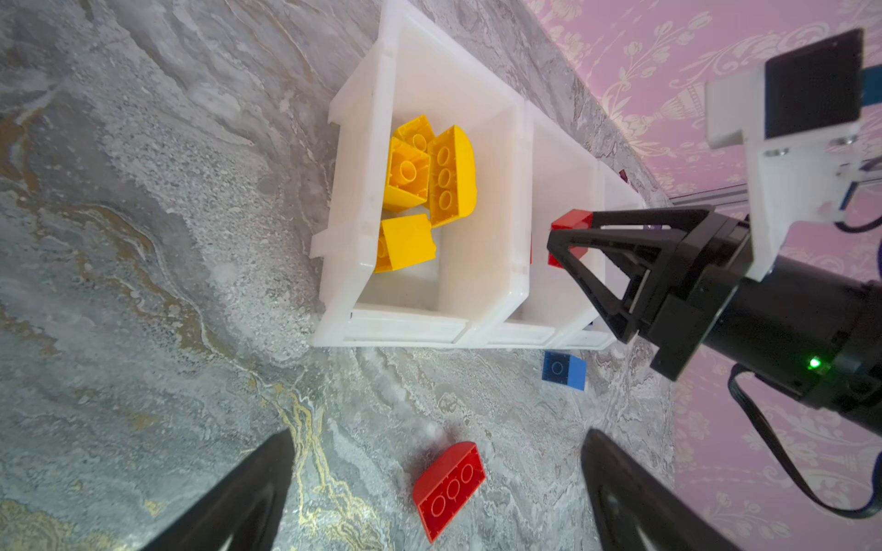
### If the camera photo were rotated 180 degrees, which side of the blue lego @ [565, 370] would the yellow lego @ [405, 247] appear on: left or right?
right

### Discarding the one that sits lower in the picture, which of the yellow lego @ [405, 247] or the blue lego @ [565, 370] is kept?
the yellow lego

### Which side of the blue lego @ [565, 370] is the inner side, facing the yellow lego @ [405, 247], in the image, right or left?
left

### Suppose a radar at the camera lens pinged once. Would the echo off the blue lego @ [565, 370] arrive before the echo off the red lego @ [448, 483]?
no

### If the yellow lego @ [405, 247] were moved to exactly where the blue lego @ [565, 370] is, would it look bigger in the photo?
no

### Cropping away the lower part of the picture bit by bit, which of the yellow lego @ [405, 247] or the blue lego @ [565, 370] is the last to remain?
the yellow lego

